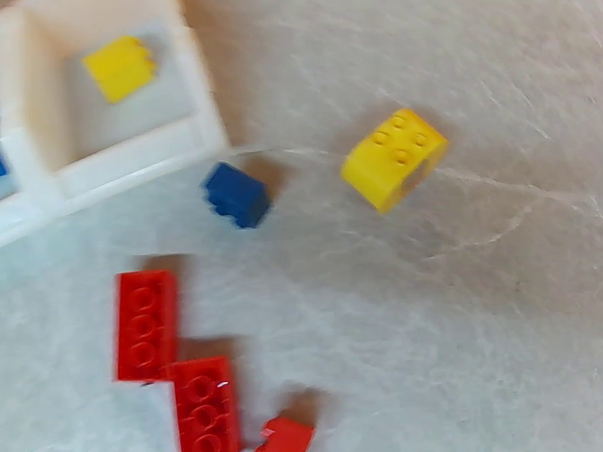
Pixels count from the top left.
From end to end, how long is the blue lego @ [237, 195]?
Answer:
4.1 centimetres
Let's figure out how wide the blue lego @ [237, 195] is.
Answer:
2.8 centimetres
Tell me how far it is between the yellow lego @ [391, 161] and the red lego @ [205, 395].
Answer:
16.5 centimetres
